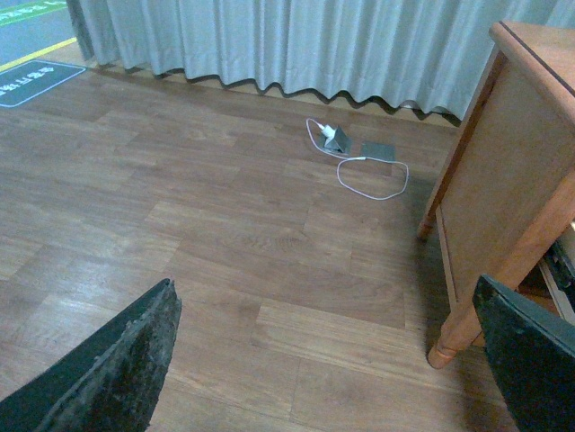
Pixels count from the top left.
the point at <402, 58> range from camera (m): 1.51
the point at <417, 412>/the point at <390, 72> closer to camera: point at <417, 412>
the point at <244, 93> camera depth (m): 1.71
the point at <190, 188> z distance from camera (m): 1.09
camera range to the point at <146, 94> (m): 1.60
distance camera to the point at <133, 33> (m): 1.60
